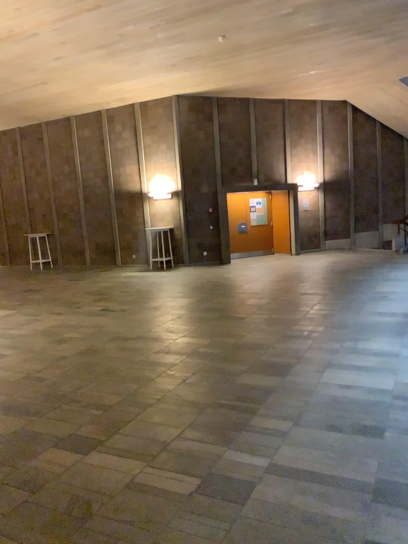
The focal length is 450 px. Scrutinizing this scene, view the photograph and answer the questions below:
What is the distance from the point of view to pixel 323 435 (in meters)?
2.98

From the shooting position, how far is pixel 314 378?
13.0 feet

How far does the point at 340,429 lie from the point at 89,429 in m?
1.78

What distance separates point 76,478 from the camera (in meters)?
2.70

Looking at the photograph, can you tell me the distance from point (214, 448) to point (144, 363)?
6.24 ft

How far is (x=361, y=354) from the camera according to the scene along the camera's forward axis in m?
4.48

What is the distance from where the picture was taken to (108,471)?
9.00 feet

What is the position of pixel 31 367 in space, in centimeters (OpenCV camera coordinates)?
(-182, 108, 478)

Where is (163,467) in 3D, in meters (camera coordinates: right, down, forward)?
(-0.24, 1.23, 2.75)

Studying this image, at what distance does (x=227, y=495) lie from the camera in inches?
96.0

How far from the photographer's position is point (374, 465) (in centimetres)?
261

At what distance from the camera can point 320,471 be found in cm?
259

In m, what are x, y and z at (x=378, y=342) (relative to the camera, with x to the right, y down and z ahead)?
(1.88, 0.82, 4.83)

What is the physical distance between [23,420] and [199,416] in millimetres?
1378

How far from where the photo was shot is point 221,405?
356 centimetres
